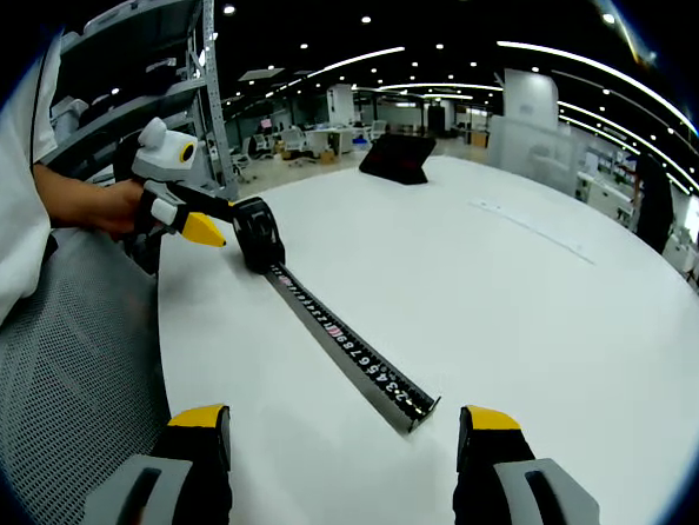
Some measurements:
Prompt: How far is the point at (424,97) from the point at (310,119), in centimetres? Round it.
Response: ~289 centimetres

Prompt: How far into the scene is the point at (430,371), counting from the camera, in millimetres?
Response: ~175 millimetres

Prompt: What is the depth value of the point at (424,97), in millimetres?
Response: ~5012 millimetres

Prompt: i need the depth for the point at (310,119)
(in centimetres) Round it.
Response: ~546 centimetres

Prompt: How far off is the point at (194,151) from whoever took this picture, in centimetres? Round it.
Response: ~26 centimetres

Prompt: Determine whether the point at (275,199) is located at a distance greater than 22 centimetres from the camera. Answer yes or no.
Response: yes

